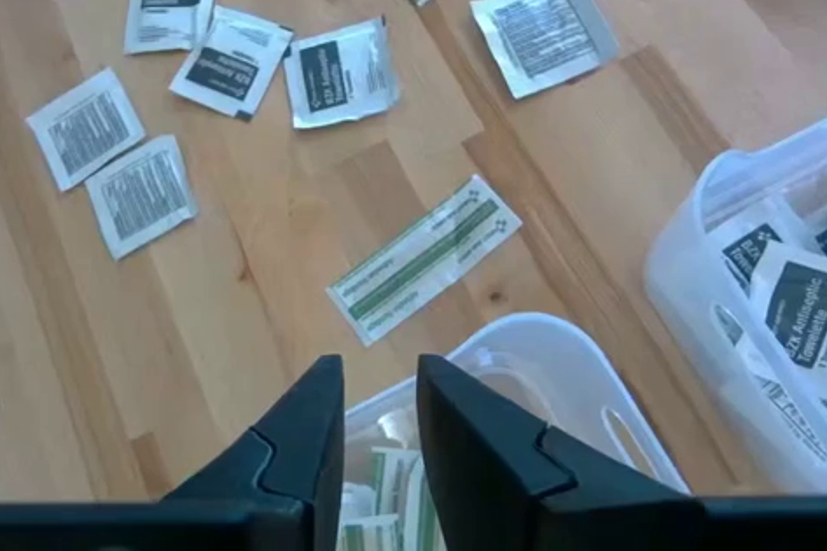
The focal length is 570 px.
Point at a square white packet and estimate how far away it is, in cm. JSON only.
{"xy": [222, 79], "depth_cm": 30.2}
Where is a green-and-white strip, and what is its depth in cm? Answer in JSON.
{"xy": [429, 258], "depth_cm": 26.5}
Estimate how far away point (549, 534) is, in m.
0.058
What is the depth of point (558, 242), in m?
0.255
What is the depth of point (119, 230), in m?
0.298
